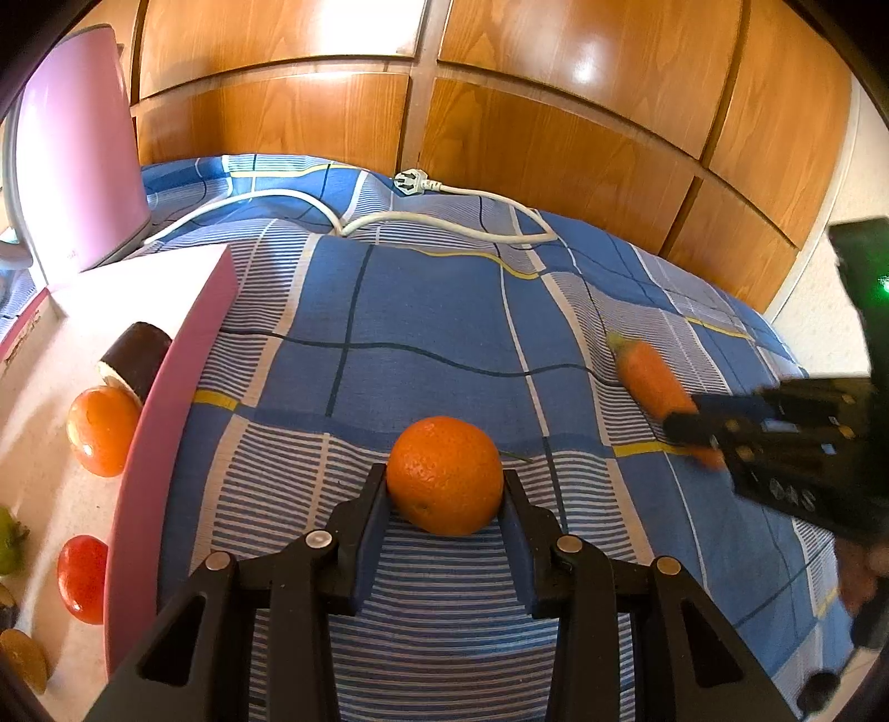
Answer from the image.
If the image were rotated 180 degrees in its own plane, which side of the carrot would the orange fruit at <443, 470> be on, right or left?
right
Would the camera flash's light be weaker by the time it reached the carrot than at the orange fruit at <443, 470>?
yes
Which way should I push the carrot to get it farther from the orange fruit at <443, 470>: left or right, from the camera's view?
right
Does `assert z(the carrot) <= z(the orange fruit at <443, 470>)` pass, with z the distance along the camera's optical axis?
no
